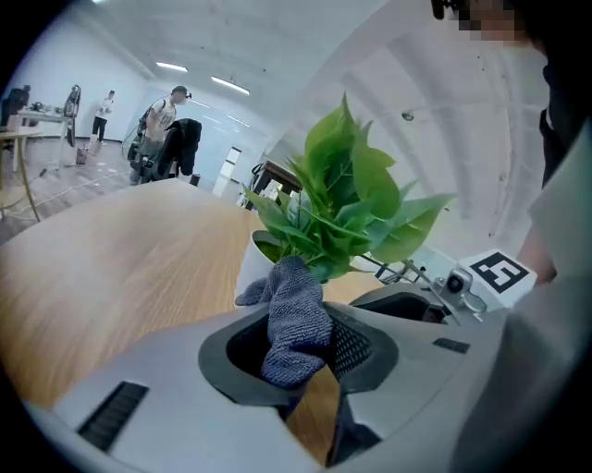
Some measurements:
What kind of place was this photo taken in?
A large indoor workspace
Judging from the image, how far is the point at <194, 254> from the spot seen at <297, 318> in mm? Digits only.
233
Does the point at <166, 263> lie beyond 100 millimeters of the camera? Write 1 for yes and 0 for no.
1
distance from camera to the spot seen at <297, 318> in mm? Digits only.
71
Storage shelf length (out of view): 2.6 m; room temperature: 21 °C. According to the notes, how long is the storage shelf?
The storage shelf is 2.6 m long.
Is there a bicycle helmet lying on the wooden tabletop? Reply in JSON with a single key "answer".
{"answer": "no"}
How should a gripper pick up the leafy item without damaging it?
Grip the pot gently, avoiding the leaves
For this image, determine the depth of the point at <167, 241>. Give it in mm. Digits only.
200
